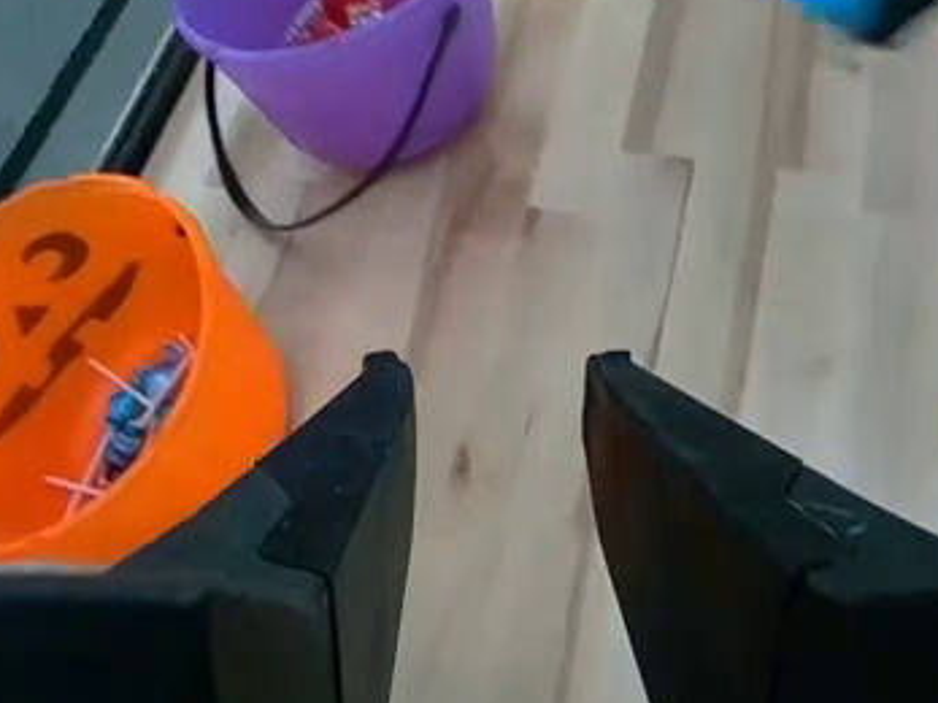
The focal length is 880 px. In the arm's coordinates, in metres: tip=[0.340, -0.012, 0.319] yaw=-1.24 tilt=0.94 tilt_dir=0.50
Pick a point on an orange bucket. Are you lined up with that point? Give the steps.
Orange bucket: at (74, 282)
Spot straight below the gripper: (619, 684)
Gap right in the picture ~ -0.267 m
Gap up in the picture ~ 0.195 m
Picture right, in the arm's axes = (cos(yaw), sin(yaw)) = (cos(-1.24), sin(-1.24)) = (0.325, -0.946)
Picture up, in the arm's axes = (-sin(yaw), cos(yaw)) = (0.946, 0.325)
Move = gap right * picture right + gap up * picture up = -0.267 * (0.325, -0.946) + 0.195 * (0.946, 0.325) = (0.098, 0.316) m
New position = tip + move = (0.340, -0.012) + (0.098, 0.316) = (0.438, 0.304) m
Length of the move = sqrt(0.098**2 + 0.316**2) = 0.331 m
Lined up (within 0.02 m)? 0.331 >= 0.02, so no
